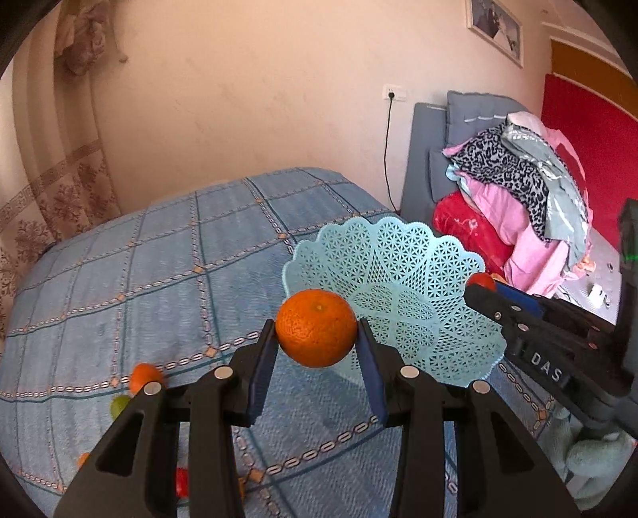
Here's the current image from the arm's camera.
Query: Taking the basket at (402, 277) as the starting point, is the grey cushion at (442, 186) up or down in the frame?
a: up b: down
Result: a
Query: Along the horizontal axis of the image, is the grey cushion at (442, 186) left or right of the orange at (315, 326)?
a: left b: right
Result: b
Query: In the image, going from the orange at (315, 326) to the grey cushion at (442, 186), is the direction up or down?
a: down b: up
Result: b
